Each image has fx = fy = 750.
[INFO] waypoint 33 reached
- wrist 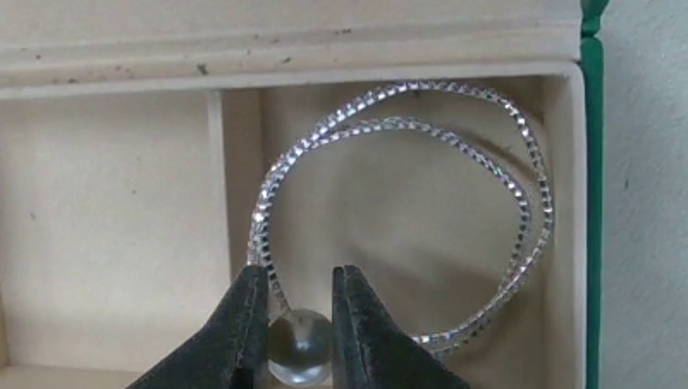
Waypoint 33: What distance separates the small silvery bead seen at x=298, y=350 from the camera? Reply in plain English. Measured from the camera, the small silvery bead seen at x=298, y=350 is 145 mm away.
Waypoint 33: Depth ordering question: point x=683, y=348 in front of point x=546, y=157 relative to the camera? No.
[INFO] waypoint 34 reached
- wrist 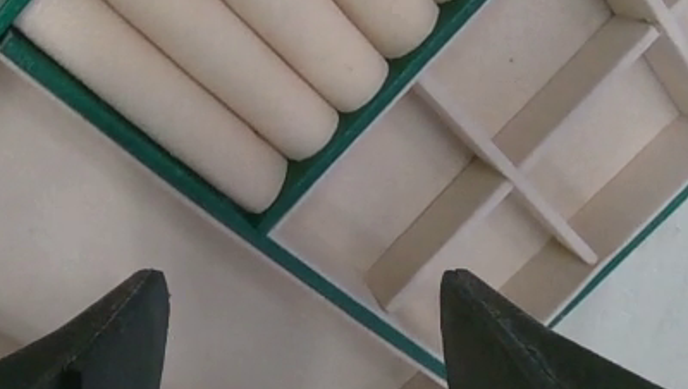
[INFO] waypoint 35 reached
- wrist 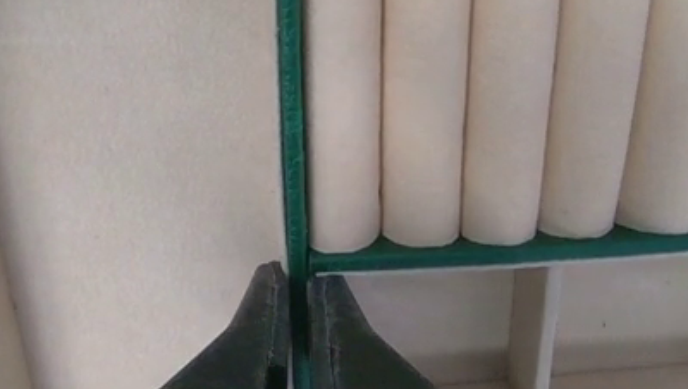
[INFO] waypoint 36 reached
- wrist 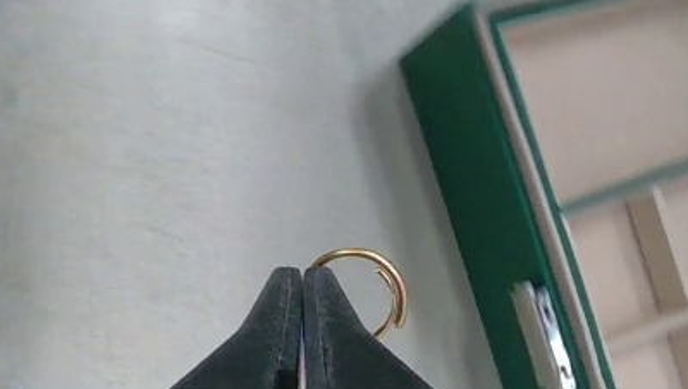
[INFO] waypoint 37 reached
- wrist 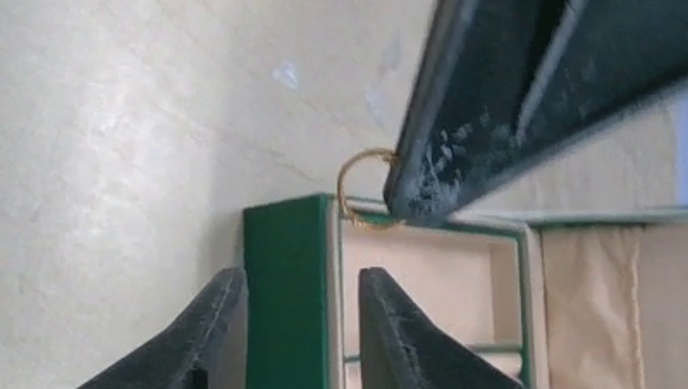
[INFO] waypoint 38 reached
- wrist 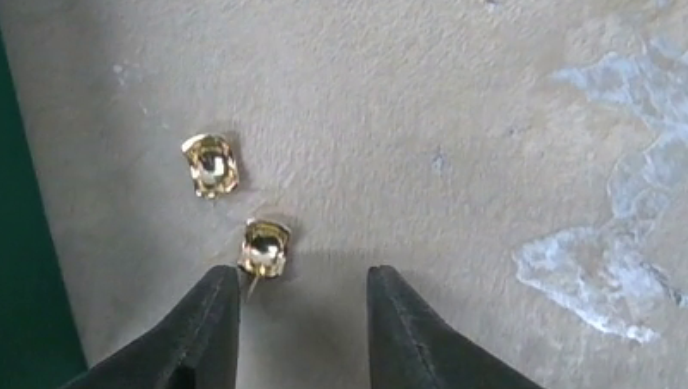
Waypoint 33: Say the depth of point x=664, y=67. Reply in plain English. By my estimate, point x=664, y=67 is 175 mm from the camera.
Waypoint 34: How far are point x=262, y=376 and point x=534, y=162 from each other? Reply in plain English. Straight-line distance, point x=262, y=376 to point x=534, y=162: 93 mm.
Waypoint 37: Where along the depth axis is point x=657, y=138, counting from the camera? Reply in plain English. The depth of point x=657, y=138 is 769 mm.
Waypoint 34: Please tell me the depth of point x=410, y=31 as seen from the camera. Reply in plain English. Measured from the camera, point x=410, y=31 is 154 mm away.
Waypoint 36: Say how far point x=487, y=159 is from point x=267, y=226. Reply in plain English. Straight-line distance, point x=487, y=159 to point x=267, y=226: 84 mm.
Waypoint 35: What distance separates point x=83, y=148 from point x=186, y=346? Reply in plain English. Point x=83, y=148 and point x=186, y=346 are 49 mm apart.
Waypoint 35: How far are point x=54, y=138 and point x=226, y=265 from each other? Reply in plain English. The Euclidean distance from point x=54, y=138 to point x=226, y=265 measures 43 mm.
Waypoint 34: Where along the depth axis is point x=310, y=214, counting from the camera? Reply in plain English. The estimated depth of point x=310, y=214 from the camera is 188 mm.
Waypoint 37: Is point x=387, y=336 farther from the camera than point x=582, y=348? No.
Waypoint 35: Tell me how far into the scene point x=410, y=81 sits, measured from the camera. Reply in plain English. From the lens, point x=410, y=81 is about 125 mm away.
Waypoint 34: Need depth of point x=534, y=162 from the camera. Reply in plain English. Point x=534, y=162 is at a depth of 185 mm.
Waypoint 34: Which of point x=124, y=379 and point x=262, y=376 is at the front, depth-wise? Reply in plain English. For point x=124, y=379 versus point x=262, y=376, closer to the camera is point x=124, y=379.
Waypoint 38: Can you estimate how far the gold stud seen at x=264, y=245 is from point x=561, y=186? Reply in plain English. The actual distance between point x=561, y=186 and the gold stud seen at x=264, y=245 is close to 61 mm.
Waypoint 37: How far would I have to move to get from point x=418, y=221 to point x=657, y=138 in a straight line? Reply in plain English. Measured in 3D, the distance from point x=418, y=221 to point x=657, y=138 is 657 mm.
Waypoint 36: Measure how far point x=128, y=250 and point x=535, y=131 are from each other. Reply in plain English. The actual distance between point x=128, y=250 and point x=535, y=131 is close to 150 mm.
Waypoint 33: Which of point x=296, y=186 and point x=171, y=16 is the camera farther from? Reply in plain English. Between point x=171, y=16 and point x=296, y=186, the one that lies farther from the camera is point x=296, y=186.
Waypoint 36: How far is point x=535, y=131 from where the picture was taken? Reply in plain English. Point x=535, y=131 is at a depth of 262 mm.
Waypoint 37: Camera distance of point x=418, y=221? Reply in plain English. Seen from the camera, point x=418, y=221 lies at a depth of 186 mm.
